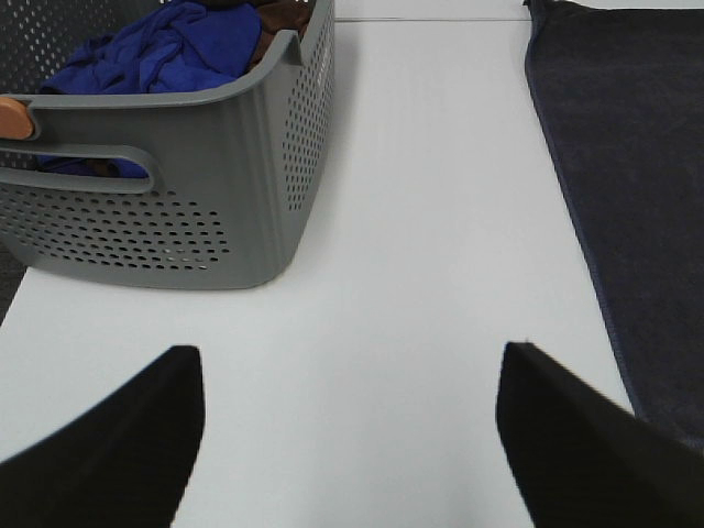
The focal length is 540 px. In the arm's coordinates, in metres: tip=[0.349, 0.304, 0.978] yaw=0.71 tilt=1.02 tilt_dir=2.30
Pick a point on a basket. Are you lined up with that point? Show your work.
Basket: pixel (199, 198)
Spot straight below the gripper: below the image
Gap right in the image ≈ -0.092 m
Gap up in the image ≈ 0.177 m
Image right, in the arm's axes = (cos(yaw), sin(yaw)) = (cos(0.71), sin(0.71)) = (0.758, 0.652)
Image up, in the arm's axes = (-sin(yaw), cos(yaw)) = (-0.652, 0.758)
Move = gap right * image right + gap up * image up = -0.092 * (0.758, 0.652) + 0.177 * (-0.652, 0.758) = (-0.185, 0.074) m
New position = tip + move = (0.349, 0.304) + (-0.185, 0.074) = (0.164, 0.378) m
Distance to move = sqrt((-0.185)^2 + 0.074^2) = 0.199 m
Lined up (within 0.02 m)? 0.199 >= 0.02, so no
